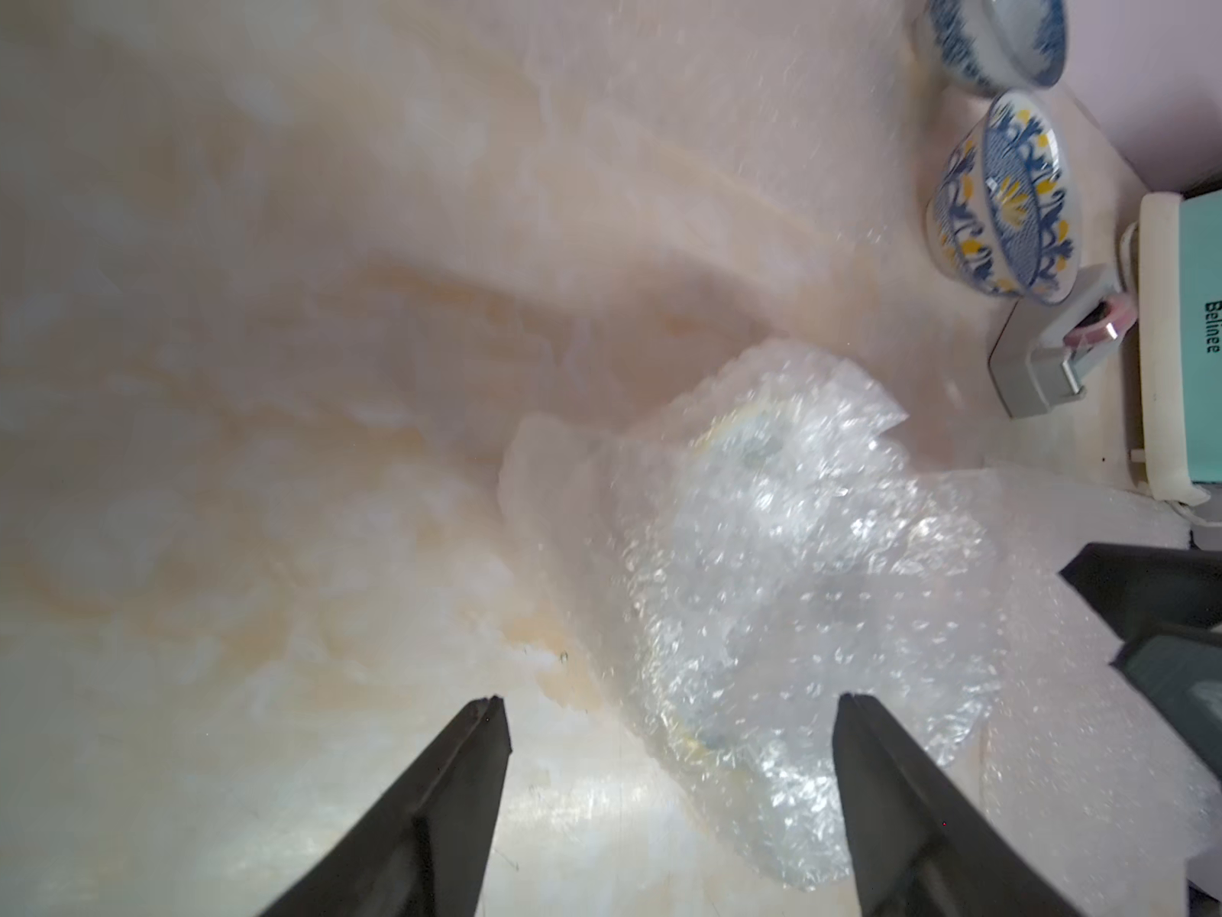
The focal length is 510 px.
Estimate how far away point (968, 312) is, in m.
0.349
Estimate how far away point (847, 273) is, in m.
0.285
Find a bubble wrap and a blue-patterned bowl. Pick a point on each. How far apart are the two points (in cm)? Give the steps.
Bubble wrap: pixel (764, 575), depth ≈ 15.7 cm
Blue-patterned bowl: pixel (1004, 231), depth ≈ 27.6 cm
Gap across the image ≈ 21.0 cm
Depth gap = 27.6 - 15.7 = 11.9 cm
Total distance = √(gap across the image² + depth gap²) = √(21.0² + 11.9²) = 24.1 cm
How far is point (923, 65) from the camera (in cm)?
33.8
